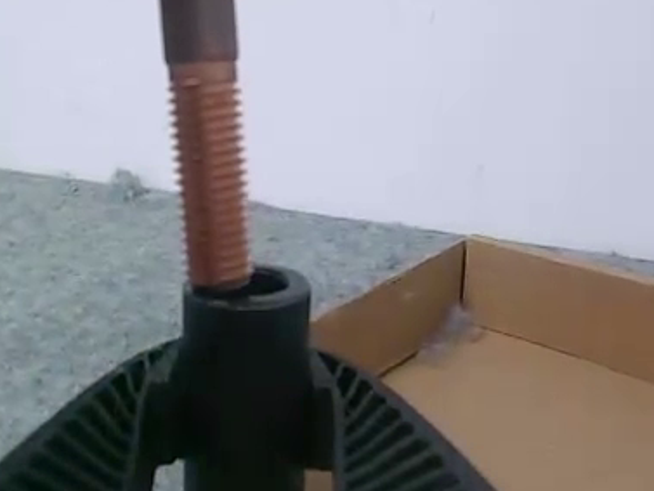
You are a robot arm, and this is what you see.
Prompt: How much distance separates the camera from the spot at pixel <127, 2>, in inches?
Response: Close to 21.6 in.

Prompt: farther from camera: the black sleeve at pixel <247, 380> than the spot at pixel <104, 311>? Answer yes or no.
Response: No.

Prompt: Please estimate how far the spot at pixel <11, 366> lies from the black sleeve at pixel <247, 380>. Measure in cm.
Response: About 26.9 cm apart.

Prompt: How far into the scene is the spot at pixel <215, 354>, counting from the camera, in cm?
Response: 11.1 cm, roughly.

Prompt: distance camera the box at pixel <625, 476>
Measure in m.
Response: Approximately 0.281 m.

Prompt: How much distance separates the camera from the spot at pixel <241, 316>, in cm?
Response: 10.9 cm or so.

